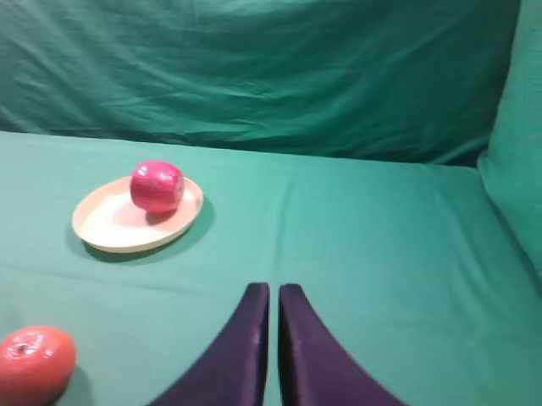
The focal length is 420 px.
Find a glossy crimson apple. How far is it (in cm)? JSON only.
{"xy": [157, 186], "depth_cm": 57.5}
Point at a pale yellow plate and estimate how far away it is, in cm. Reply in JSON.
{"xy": [107, 225], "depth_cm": 61.3}
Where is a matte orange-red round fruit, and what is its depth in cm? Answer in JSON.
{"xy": [34, 359], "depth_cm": 37.8}
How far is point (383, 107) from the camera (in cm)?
72.1
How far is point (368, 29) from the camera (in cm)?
65.7
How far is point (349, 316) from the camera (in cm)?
46.5
